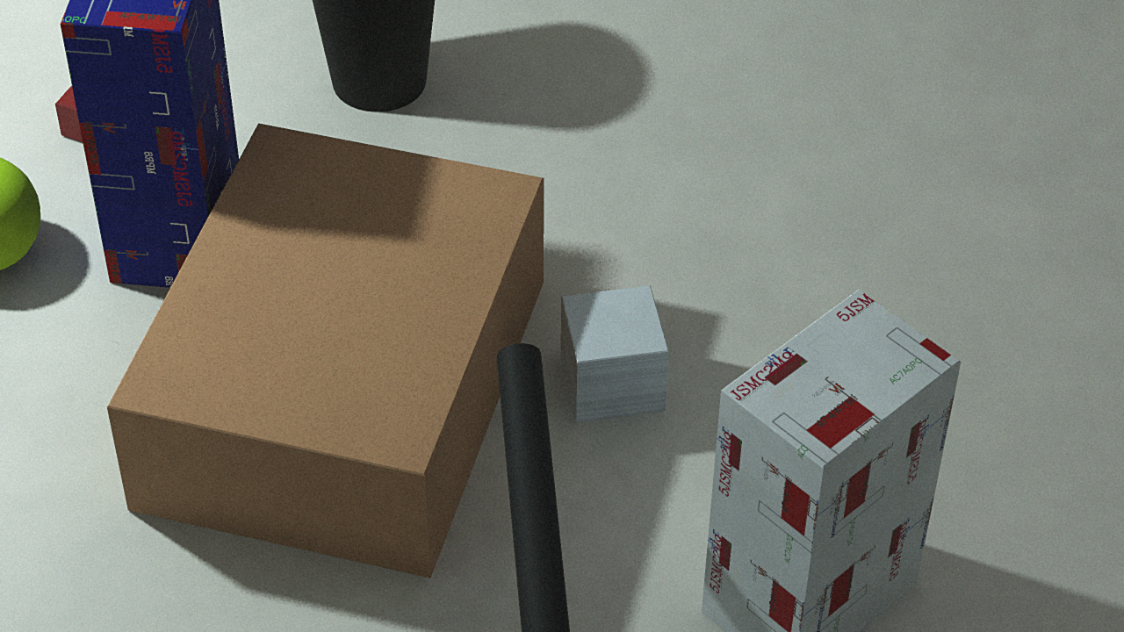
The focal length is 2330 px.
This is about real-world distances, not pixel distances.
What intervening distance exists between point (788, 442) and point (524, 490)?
133 mm

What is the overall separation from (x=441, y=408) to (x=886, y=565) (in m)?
0.233

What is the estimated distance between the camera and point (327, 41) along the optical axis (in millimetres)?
1403

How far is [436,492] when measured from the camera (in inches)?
45.85

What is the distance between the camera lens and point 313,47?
1.474 meters

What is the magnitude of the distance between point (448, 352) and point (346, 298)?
6.6cm

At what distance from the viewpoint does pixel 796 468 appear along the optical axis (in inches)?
40.94

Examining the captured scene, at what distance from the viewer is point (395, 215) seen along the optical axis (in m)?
1.252

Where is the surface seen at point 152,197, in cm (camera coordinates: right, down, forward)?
(-22.4, -6.5, 127.7)

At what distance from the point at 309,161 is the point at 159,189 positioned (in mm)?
83

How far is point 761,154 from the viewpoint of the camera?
1.410 meters

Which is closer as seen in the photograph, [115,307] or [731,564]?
[731,564]

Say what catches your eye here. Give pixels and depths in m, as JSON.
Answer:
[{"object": "box", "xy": [151, 125], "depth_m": 1.238}]

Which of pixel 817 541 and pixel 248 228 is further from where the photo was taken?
pixel 248 228

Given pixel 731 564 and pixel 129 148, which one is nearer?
pixel 731 564

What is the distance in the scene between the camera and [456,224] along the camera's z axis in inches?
49.14

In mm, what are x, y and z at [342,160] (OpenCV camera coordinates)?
(-120, -86, 1281)

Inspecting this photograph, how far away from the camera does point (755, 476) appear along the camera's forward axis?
107.0 cm
